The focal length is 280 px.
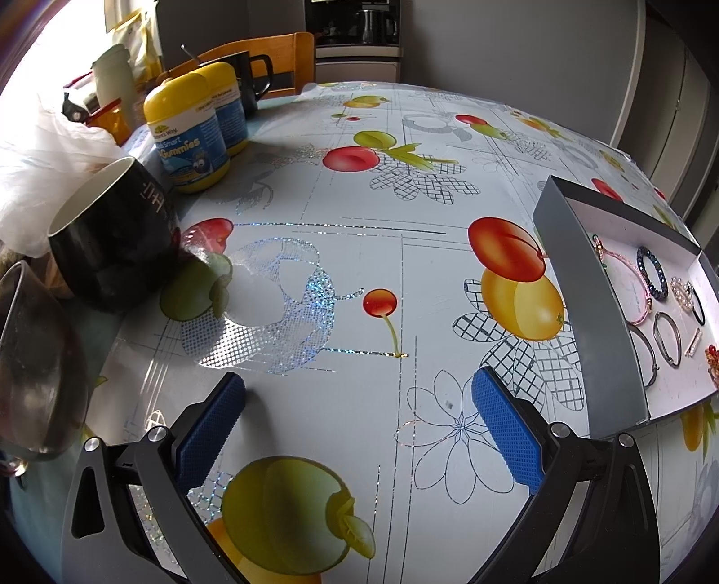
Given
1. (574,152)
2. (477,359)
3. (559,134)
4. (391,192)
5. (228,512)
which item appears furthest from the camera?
(559,134)

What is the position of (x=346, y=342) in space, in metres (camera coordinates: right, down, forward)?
(-0.007, 0.021, 0.127)

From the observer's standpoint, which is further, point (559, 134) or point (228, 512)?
point (559, 134)

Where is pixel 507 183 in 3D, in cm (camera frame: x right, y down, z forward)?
(13.4, -10.3, 21.2)

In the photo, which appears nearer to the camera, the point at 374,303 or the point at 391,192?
the point at 374,303

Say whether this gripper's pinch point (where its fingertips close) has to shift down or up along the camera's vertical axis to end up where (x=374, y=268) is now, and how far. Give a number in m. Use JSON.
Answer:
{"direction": "up", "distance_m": 0.051}

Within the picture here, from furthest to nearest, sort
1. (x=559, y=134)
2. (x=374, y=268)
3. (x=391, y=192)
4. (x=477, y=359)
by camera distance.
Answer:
(x=559, y=134) > (x=391, y=192) > (x=374, y=268) > (x=477, y=359)

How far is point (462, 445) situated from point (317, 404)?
6.4 cm

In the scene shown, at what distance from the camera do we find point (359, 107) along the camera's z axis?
1.089ft

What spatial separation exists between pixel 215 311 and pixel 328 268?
68 millimetres

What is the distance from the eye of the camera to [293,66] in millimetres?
429

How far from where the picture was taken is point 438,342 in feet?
0.414

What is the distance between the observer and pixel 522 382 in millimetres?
111

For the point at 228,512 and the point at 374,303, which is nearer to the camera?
the point at 228,512

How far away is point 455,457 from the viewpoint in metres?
0.095

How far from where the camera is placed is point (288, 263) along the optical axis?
0.156 meters

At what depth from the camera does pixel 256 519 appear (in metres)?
0.079

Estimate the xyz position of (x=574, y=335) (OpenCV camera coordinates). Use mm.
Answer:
(123, 22, 123)

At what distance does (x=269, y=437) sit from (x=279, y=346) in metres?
0.043

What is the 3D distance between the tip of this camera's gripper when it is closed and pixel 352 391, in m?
0.019

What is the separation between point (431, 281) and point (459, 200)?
0.087 meters

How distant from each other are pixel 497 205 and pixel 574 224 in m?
0.076

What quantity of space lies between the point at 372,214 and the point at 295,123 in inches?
8.76

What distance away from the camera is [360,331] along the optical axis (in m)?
0.130

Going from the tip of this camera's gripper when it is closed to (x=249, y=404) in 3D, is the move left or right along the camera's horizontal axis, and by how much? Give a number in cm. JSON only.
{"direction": "left", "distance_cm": 4.9}

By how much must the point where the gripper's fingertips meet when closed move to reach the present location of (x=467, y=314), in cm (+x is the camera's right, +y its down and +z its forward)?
(5.5, -2.6, 0.4)

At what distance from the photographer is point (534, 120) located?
1.222 ft
